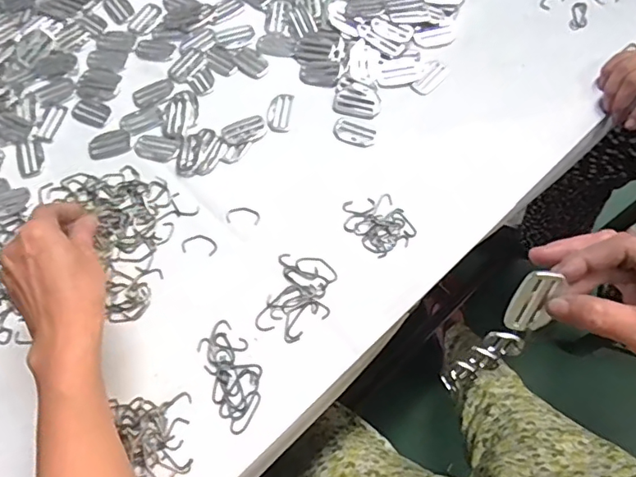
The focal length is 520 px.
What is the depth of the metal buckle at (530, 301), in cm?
30.4
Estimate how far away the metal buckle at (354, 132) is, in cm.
54.7
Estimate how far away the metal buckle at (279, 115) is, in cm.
56.1
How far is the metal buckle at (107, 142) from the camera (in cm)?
55.1
